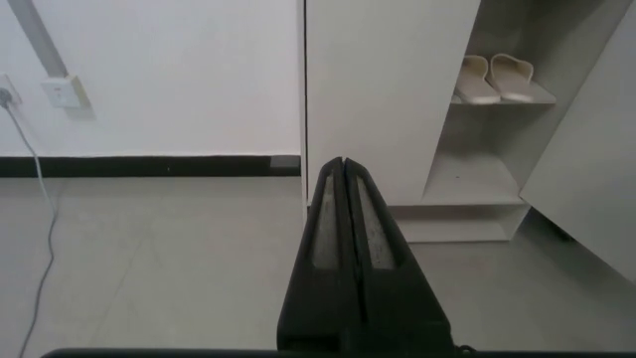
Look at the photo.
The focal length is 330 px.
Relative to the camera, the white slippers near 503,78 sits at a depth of 640 mm.
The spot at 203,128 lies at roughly 856 mm from the camera.
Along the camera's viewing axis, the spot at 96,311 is 659 mm out.
